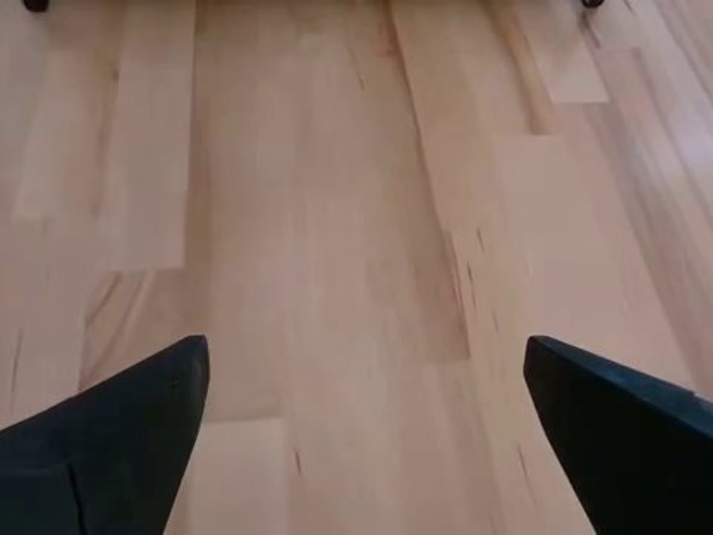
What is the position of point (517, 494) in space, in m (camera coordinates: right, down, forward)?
(0.071, 0.100, 0.215)

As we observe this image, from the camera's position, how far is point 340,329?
0.24m

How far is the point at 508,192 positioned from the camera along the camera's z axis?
28.7cm

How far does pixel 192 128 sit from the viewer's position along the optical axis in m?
0.28

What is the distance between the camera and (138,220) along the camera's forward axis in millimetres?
252

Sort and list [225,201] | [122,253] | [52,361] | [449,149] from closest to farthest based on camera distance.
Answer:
[52,361] → [122,253] → [225,201] → [449,149]

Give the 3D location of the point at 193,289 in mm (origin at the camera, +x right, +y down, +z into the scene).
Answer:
(-82, 11, 239)

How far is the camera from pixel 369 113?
30.2 centimetres

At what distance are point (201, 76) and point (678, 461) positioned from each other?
310mm

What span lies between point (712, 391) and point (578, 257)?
90 millimetres

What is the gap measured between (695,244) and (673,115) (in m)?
0.10

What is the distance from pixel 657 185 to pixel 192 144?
28.0 cm

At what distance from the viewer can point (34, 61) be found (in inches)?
11.52

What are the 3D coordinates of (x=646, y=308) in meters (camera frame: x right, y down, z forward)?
(0.154, 0.022, 0.264)

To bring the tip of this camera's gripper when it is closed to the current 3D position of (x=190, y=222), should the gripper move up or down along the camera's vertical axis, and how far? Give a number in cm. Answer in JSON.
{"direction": "up", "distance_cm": 4.4}

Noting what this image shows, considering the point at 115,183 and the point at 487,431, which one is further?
the point at 115,183

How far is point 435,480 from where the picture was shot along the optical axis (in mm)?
213

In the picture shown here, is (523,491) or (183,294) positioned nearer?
(523,491)

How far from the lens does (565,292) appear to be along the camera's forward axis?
0.859 ft

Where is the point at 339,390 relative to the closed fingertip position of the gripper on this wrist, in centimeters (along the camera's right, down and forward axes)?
(-1.3, 3.8, 11.6)

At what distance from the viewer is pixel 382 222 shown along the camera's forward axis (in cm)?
26.8

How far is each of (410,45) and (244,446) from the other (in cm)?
27.7

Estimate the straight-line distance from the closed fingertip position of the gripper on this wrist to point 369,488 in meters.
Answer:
0.12

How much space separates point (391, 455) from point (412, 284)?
8.5cm

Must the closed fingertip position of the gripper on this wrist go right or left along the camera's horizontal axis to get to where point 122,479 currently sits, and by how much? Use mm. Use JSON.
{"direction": "left", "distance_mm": 38}

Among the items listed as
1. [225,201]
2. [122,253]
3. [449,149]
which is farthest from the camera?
[449,149]

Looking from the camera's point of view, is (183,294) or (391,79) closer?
(183,294)
